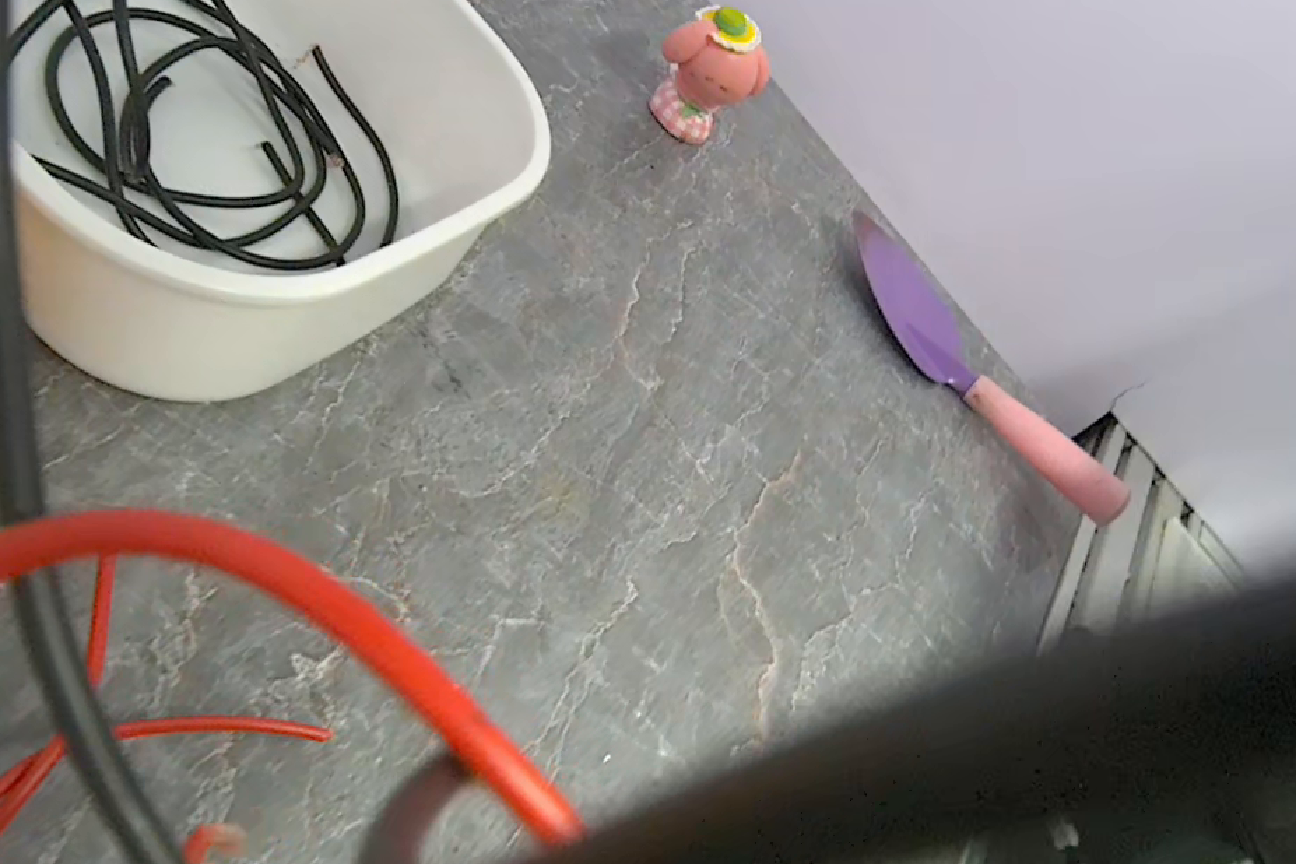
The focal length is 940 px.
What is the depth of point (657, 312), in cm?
40.7
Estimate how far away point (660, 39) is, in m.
0.53
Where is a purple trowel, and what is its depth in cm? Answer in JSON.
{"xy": [908, 304], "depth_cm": 53.1}
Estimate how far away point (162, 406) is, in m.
0.26
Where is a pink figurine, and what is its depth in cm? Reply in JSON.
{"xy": [722, 72], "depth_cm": 45.8}
